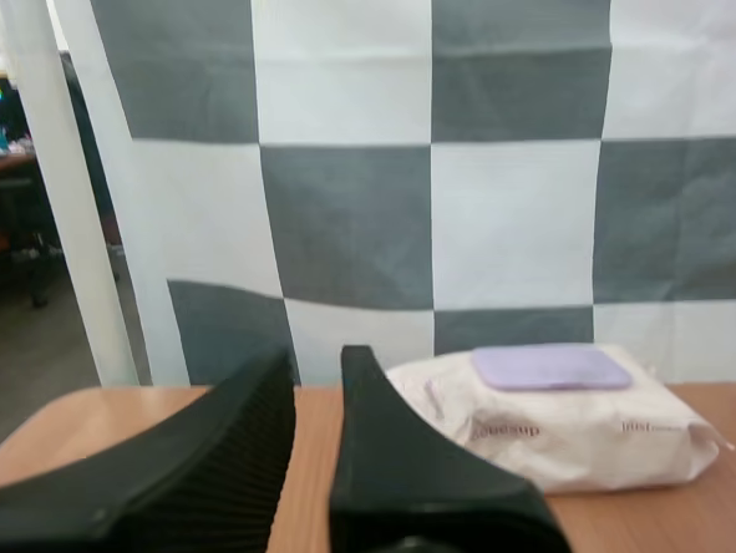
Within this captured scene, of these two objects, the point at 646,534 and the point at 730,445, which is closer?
the point at 646,534

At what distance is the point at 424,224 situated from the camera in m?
0.46

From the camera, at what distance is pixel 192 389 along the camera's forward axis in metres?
0.53

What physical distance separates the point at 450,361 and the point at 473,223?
0.13 m

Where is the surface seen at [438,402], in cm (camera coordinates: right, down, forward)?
(5.8, 10.3, 39.3)

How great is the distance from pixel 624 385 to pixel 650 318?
0.436 feet

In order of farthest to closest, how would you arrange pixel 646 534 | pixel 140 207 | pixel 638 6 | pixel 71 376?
pixel 71 376, pixel 140 207, pixel 638 6, pixel 646 534

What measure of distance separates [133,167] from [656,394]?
501 millimetres

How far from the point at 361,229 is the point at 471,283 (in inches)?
4.64

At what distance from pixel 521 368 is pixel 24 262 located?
2.61 metres

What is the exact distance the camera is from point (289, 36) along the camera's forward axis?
0.41 metres

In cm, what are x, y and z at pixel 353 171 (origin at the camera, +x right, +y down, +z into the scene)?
(-1.4, -9.7, 44.9)

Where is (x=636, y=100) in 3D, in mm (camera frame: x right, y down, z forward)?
(239, -157, 424)

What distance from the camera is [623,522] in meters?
0.34

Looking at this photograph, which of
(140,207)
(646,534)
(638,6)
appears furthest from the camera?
(140,207)

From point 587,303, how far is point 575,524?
210 mm

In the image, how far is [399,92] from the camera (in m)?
0.43

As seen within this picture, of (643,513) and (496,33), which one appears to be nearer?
(643,513)

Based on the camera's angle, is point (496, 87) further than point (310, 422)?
No

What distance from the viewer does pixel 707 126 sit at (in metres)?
0.43

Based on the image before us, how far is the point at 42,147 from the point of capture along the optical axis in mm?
457

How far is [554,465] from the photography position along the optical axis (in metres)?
0.33

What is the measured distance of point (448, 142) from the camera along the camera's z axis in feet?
1.44
